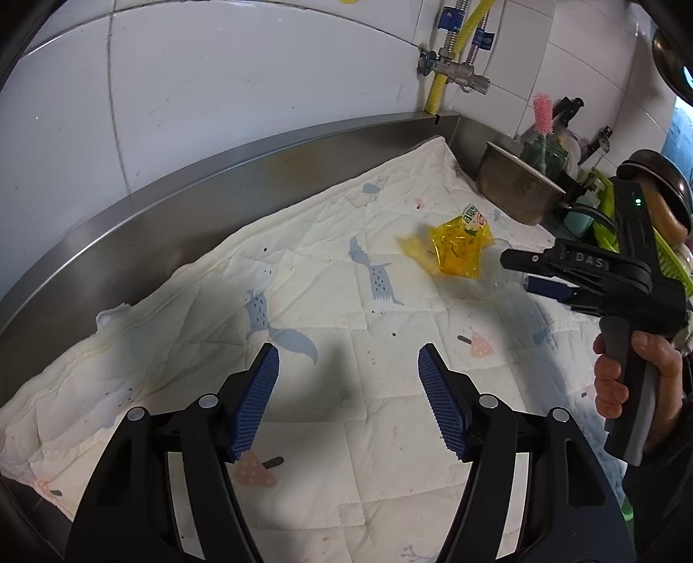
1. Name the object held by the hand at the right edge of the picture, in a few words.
A black hand-held gripper device
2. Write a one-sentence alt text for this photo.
A gripper's two dark jaws hover over a quilted, printed cloth on a kitchen counter, while a hand holds another device at the right.
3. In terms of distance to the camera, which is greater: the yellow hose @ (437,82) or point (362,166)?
yellow hose @ (437,82)
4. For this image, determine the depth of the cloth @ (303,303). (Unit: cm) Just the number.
21.2
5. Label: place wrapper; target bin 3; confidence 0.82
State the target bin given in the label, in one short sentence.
The target bin is 3.
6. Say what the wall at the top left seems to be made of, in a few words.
Glossy white ceramic tiles
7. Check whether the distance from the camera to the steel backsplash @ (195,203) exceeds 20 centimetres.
no
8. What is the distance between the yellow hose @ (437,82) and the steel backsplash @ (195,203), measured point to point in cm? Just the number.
42.2
